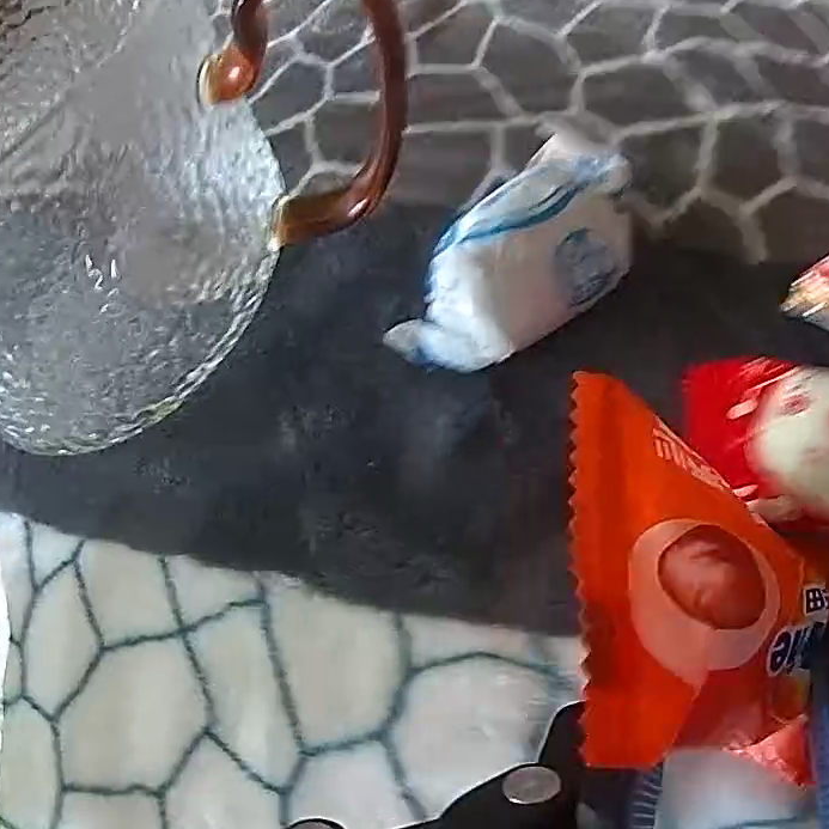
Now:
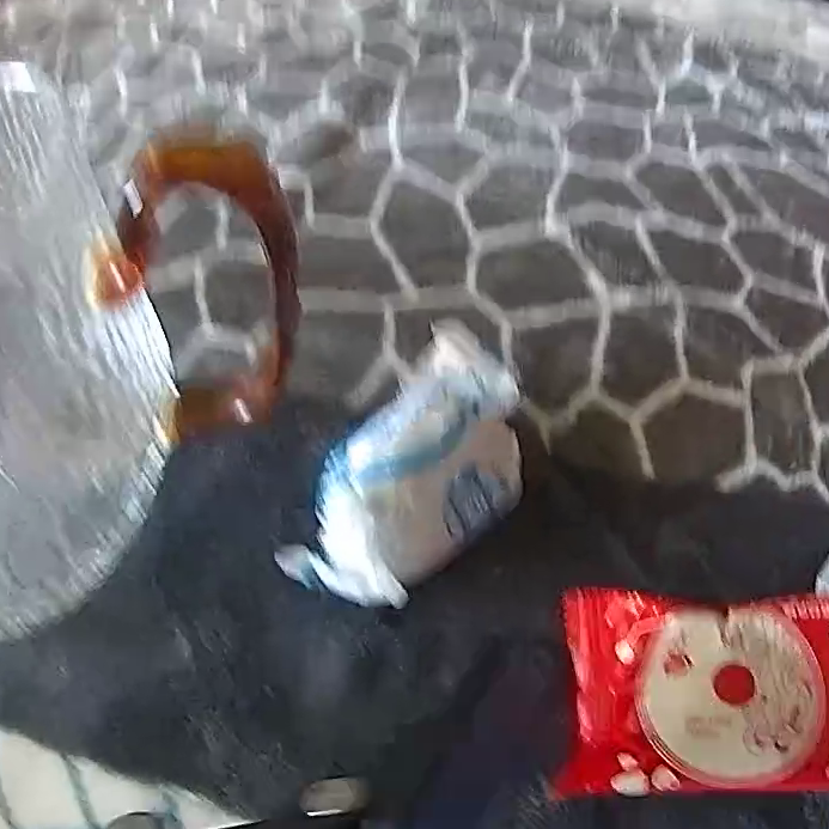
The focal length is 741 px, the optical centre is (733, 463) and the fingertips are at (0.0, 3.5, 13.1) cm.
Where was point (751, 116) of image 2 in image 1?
out of view
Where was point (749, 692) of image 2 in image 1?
out of view
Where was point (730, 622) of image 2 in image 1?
out of view
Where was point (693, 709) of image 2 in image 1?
[809, 443]
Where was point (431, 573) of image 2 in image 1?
[542, 333]
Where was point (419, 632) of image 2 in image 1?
[531, 402]
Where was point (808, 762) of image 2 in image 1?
out of view
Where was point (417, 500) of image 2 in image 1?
[526, 251]
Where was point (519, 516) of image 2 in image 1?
[631, 287]
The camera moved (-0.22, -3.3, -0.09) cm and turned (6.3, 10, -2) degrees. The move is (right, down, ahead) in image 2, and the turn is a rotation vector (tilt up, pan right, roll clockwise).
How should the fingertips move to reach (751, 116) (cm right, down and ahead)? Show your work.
In image 1: out of view, so can't triangulate
Estimated depth ≈ 27.6 cm
Right of the camera ≈ 0.7 cm
Down from the camera ≈ -14.0 cm
Offset = (right, down, depth) − fingertips = (0.7, -14.0, 27.6) − (0.0, 3.5, 13.1) = (0.7, -17.5, 14.5) cm
Would closing now pinch that exact spot? no
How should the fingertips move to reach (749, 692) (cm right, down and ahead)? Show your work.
In image 1: out of view, so can't triangulate
Estimated depth ≈ 13.9 cm
Right of the camera = (x − centre x) × depth / focal length = (749 − 733) × 13.9 / 741 = 0.3 cm
Down from the camera = (y − centre y) × depth / focal length = (692 − 463) × 13.9 / 741 = 4.3 cm
Offset = (right, down, depth) − fingertips = (0.3, 4.3, 13.9) − (0.0, 3.5, 13.1) = (0.3, 0.8, 0.8) cm
Would closing now pinch that exact spot? maybe
